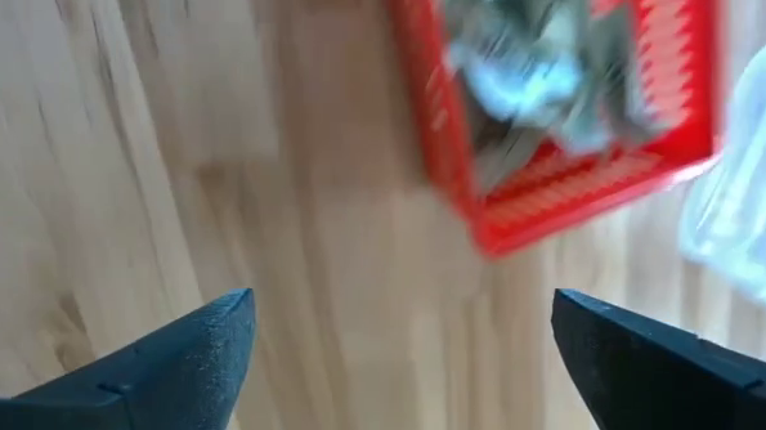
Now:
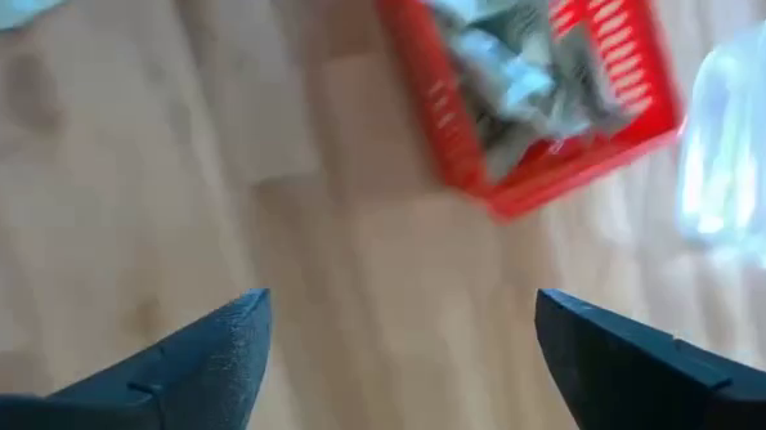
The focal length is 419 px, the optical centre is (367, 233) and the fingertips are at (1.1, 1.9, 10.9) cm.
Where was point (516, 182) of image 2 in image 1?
[510, 197]
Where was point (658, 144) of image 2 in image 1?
[683, 175]
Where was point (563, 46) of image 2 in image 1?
[599, 29]
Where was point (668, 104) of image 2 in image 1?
[708, 121]
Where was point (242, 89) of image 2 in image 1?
[190, 46]
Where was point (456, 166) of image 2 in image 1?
[443, 168]
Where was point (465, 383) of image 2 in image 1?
[424, 389]
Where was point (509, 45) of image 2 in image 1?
[530, 24]
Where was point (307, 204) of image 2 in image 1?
[262, 192]
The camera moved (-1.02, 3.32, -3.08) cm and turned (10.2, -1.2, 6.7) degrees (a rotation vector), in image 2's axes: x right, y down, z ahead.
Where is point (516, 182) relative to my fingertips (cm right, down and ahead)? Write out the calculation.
In image 1: (510, 197)
Lens distortion: small
Corrected for the turn = (510, 197) rotated by (-10.2, 1.2, -6.7) degrees = (519, 255)
Shift in y = 255 - 182 = 73 px
Pixels from centre = 255 - 233 = 22 px
Depth = (focal length * move down - pixels from centre * move ahead) / shift = (419 * 3.32 - 22 * (-3.08)) / 73 = (1391.08 - (-67.76)) / 73 = 1458.84 / 73 = 20.0 cm
Right of the camera = (x - centre x) * depth / focal length = (516 - 367) * 20.0 / 419 = 7.1 cm
Down from the camera = (y - centre y) * depth / focal length = (182 - 233) * 20.0 / 419 = -2.4 cm
Offset = (right, down, depth) - fingertips = (7.1, -2.4, 20.0) - (1.1, 1.9, 10.9) = (6.0, -4.3, 9.1) cm
Between the fingers? no
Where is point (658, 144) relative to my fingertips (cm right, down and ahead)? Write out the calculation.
In image 1: (683, 175)
Lens distortion: small
Corrected for the turn = (683, 175) rotated by (-10.2, 1.2, -6.7) degrees = (687, 213)
Shift in y = 213 - 144 = 69 px
Pixels from centre = 213 - 233 = -20 px
Depth = (focal length * move down - pixels from centre * move ahead) / shift = (419 * 3.32 - (-20) * (-3.08)) / 69 = (1391.08 - 61.6) / 69 = 1329.48 / 69 = 19.3 cm
Right of the camera: about 13.6 cm
Down from the camera: about -4.1 cm
Offset = (right, down, depth) - fingertips = (13.6, -4.1, 19.3) - (1.1, 1.9, 10.9) = (12.5, -6.0, 8.4) cm
Between the fingers? no
